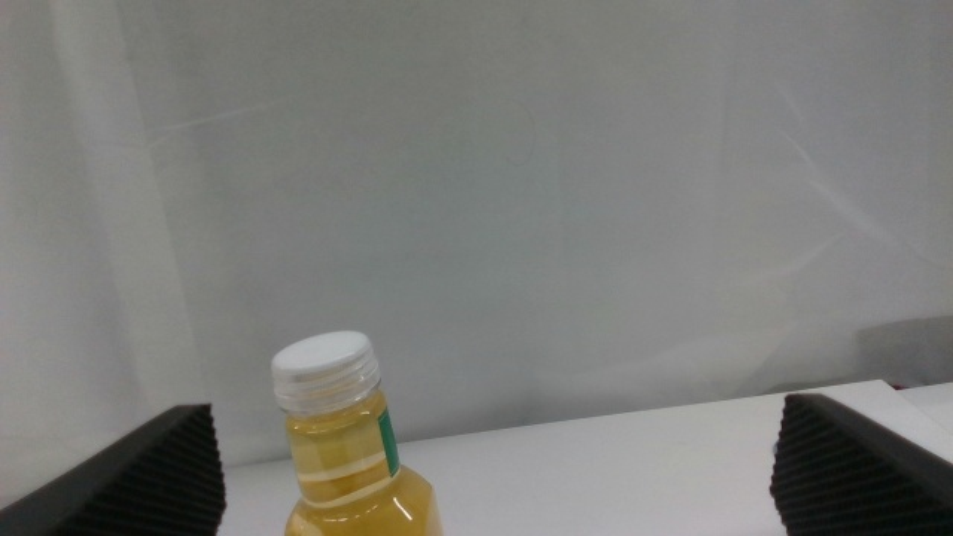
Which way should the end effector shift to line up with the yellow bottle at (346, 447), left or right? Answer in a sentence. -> To bring the tool in line with the yellow bottle at (346, 447), nudge it left.
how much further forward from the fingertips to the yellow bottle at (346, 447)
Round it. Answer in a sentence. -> The approach-axis offset between the TCP and the yellow bottle at (346, 447) is 11 cm.
